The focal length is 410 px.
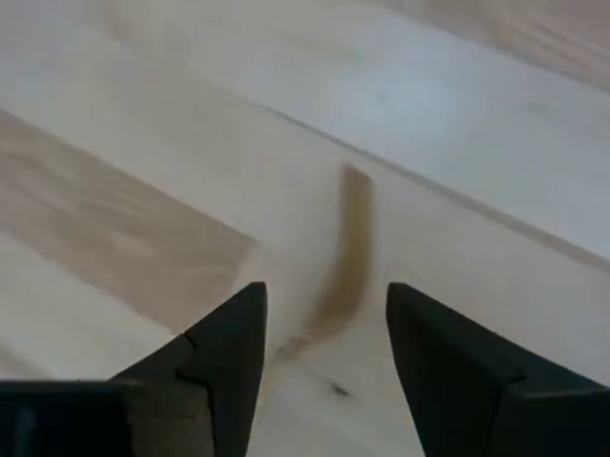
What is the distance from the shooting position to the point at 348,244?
0.141 m

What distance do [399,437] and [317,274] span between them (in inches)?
2.41

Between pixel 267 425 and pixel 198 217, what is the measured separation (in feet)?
0.263

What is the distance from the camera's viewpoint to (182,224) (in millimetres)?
153

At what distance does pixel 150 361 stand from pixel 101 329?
0.375 ft

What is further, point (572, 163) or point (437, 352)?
point (572, 163)

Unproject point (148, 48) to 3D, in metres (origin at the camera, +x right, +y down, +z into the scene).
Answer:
(-0.060, -0.068, 0.154)

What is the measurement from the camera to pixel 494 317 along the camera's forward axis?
132 mm

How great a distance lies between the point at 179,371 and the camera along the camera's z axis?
0.203ft

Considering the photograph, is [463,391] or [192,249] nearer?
[463,391]

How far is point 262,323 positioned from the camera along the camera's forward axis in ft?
0.331

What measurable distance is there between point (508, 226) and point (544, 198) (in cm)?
1.3

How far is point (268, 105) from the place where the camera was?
14.5 cm

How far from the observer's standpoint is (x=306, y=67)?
0.142 meters

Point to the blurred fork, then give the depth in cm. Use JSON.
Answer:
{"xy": [347, 254], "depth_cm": 14.1}

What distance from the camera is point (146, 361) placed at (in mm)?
65

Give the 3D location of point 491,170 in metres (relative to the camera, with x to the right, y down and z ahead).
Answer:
(0.058, -0.018, 0.131)

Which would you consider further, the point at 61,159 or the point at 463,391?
the point at 61,159
